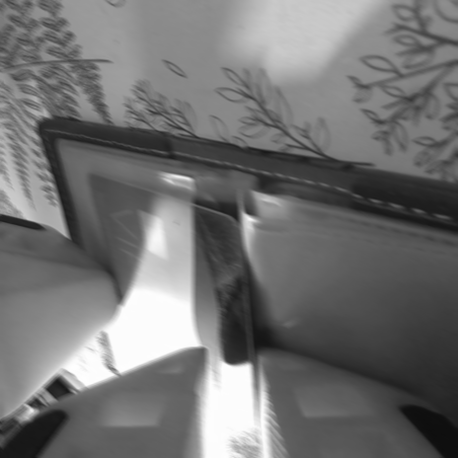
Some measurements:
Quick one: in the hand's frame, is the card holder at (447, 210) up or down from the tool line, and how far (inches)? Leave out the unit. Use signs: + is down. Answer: -2.0
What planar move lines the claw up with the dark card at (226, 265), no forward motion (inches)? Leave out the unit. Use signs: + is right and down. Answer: [-0.1, -1.1]
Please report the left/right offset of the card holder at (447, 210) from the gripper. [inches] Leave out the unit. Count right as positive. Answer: +1.1
